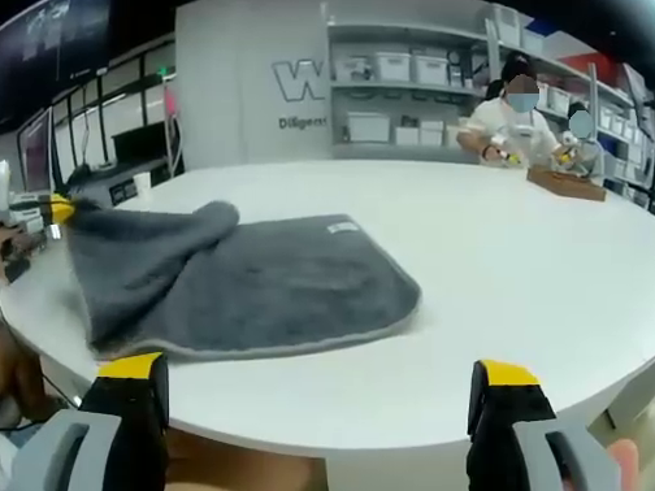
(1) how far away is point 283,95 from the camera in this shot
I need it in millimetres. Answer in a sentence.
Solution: From the viewpoint of this photo, point 283,95 is 2532 millimetres away.
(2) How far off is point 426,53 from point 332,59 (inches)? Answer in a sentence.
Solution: A straight line from point 332,59 to point 426,53 would be 40.1 inches long.
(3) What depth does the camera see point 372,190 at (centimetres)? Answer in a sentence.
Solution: From the lens, point 372,190 is about 74.2 centimetres away.
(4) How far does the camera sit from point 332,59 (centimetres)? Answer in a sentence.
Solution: Point 332,59 has a depth from the camera of 231.5 centimetres.
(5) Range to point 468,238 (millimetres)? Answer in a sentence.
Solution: From where the picture was taken, point 468,238 is about 451 millimetres away.
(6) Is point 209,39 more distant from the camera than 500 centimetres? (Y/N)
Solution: N
